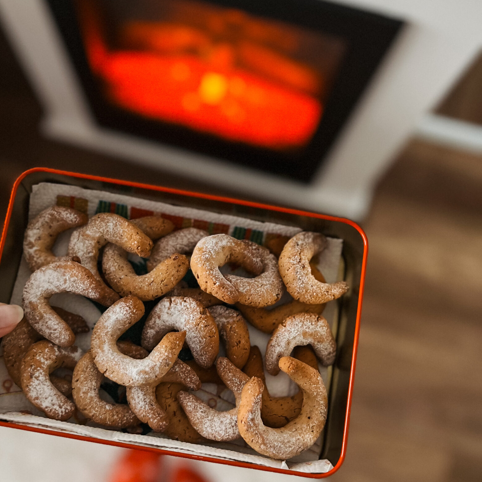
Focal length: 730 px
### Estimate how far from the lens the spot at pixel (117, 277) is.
0.453 m.

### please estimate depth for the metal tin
0.467 m.

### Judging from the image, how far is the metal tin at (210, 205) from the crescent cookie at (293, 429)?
0.149 m.

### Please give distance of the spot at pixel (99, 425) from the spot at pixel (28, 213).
0.143 m.

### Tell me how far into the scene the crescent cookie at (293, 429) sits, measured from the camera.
0.432 m.

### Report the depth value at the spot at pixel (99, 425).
0.438 m.

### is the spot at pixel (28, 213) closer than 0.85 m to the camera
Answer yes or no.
Yes.

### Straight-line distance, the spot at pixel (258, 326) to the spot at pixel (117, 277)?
0.094 m.

